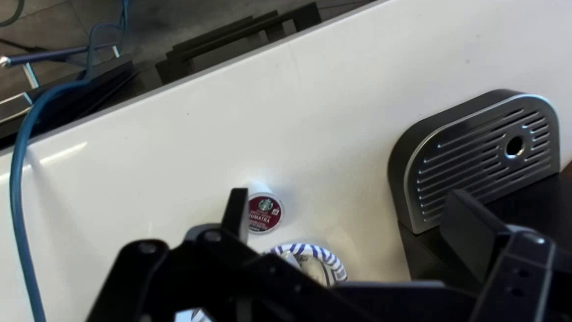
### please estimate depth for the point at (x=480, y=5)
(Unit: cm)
~40.0 cm.

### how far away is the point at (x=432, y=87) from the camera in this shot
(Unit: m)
~0.414 m.

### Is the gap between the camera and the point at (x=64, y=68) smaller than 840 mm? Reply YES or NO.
NO.

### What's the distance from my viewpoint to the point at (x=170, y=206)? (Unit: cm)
~38.3 cm.

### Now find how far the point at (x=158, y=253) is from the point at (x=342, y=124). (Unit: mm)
~319 mm.

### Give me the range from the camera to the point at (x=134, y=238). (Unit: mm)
~385 mm.

